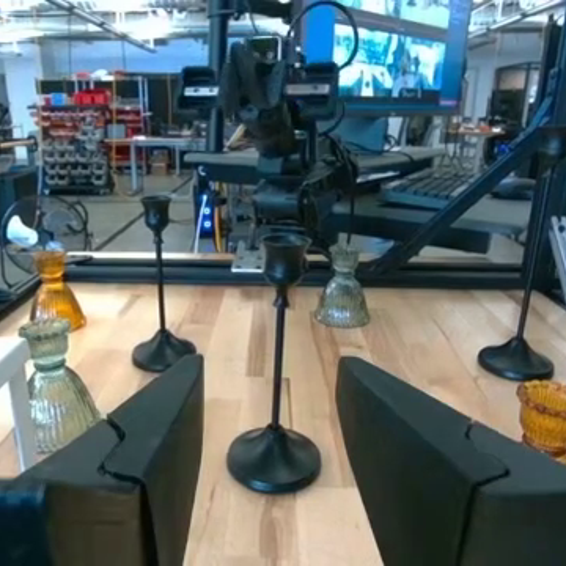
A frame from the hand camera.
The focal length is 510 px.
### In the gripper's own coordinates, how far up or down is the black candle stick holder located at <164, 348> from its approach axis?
Move the gripper 13.8 centimetres down.

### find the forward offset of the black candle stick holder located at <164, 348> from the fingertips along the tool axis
28.7 centimetres or so.

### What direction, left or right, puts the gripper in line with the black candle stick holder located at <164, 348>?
Left.

